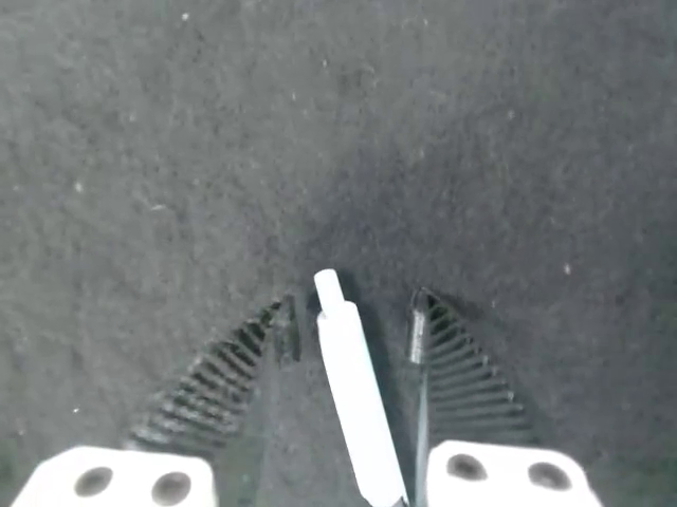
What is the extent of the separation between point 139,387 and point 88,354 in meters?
0.017

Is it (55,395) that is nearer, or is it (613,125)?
(613,125)

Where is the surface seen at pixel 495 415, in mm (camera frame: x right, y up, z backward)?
(29, -30, -87)

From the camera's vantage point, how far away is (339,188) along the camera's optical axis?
11.6 cm

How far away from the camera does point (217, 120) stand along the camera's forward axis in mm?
115

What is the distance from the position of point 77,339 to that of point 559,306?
0.128 metres

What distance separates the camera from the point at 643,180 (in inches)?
4.30

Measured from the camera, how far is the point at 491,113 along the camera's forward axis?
0.109 m

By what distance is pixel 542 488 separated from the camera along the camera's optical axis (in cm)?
7.2

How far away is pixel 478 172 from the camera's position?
112 mm

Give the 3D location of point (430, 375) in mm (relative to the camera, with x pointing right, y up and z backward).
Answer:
(19, -25, -95)

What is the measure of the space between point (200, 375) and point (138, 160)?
5.7 centimetres

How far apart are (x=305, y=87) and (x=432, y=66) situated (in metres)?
0.029

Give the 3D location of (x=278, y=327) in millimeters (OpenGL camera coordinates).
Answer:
(-13, -19, -113)

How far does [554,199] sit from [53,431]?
0.152m

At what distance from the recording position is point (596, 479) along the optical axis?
12.9cm

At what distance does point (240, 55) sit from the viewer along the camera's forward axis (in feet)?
0.364

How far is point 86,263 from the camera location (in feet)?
0.419
